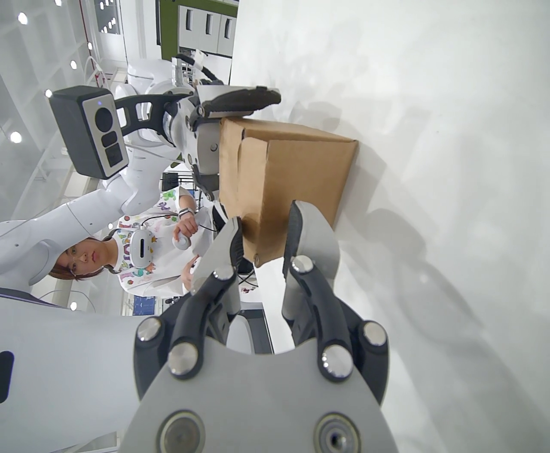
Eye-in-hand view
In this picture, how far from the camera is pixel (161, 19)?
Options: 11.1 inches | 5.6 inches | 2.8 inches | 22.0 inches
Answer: 22.0 inches
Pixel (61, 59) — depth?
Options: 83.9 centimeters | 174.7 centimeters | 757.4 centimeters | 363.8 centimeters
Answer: 363.8 centimeters
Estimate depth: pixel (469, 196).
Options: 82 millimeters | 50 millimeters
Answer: 82 millimeters
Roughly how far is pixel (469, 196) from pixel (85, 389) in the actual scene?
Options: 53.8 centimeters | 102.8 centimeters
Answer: 53.8 centimeters
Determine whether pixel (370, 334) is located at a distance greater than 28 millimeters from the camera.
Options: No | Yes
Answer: Yes
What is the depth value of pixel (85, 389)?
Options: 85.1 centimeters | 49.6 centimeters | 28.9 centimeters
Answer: 28.9 centimeters
